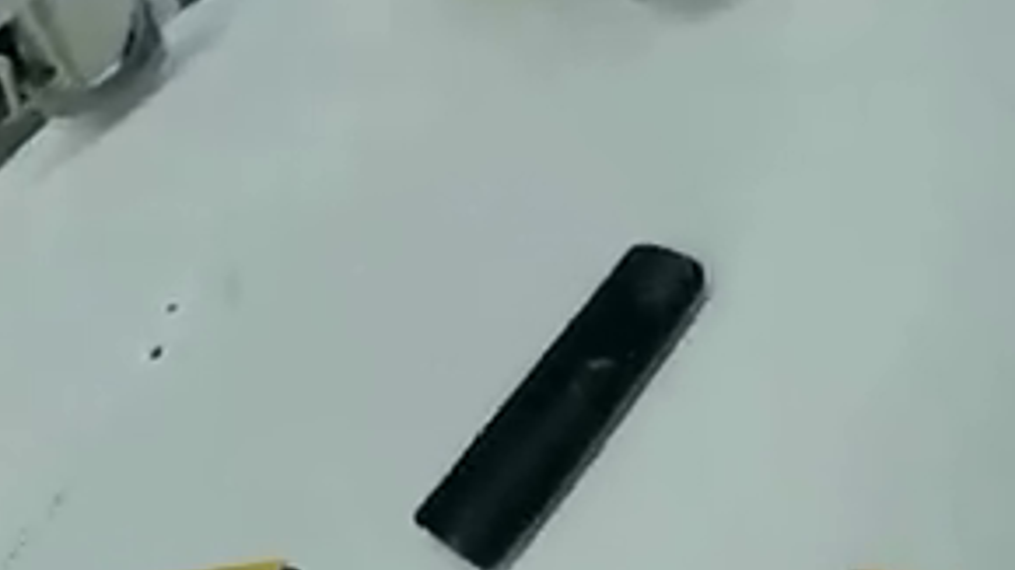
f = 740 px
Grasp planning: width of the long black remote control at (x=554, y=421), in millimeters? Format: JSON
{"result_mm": 40}
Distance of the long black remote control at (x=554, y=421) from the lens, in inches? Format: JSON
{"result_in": 10.6}
